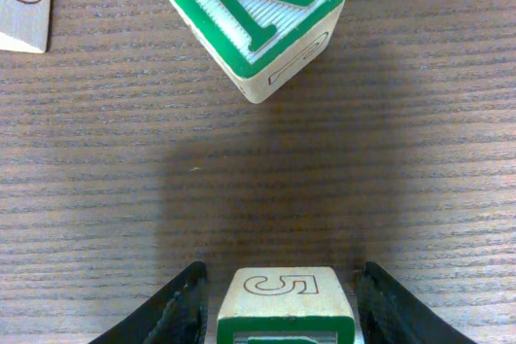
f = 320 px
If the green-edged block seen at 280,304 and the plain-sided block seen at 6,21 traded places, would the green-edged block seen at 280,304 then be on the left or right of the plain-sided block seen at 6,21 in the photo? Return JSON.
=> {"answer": "left"}
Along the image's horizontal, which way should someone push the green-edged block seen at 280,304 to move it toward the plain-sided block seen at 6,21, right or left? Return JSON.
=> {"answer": "left"}
